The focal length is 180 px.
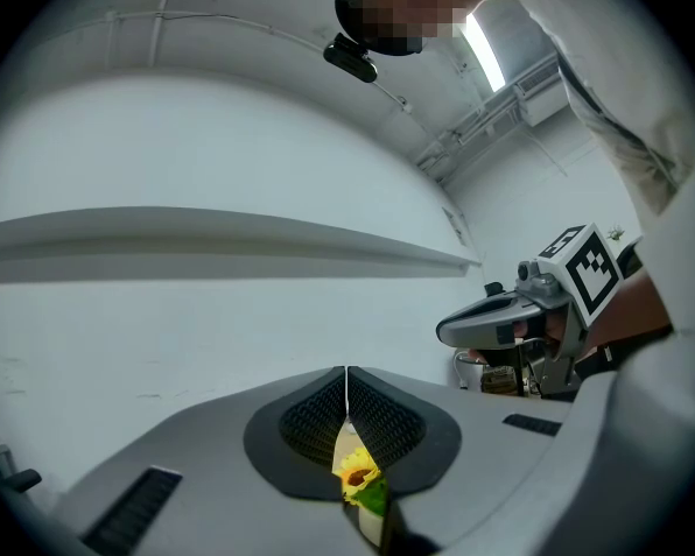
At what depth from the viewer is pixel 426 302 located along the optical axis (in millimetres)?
1153

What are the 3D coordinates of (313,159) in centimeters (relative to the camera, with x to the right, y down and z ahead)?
(-17.8, -61.6, 80.2)

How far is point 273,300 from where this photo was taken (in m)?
0.583

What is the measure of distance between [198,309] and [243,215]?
1.043 ft

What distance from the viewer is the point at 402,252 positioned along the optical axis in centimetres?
110.9

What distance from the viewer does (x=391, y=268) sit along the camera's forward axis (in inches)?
41.33

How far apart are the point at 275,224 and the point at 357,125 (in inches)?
72.26

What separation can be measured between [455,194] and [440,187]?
1.031ft

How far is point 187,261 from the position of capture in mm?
453

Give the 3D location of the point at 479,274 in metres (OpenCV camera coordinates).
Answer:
(1.941, -0.056, 2.223)

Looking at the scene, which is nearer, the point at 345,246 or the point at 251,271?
the point at 251,271

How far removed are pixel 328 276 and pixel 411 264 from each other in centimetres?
71.9

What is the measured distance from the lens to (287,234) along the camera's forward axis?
644 millimetres

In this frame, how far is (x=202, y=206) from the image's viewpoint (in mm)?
401

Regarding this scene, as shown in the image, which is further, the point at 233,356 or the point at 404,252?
the point at 404,252

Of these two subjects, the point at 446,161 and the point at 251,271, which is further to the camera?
the point at 446,161

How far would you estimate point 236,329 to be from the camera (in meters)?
0.479
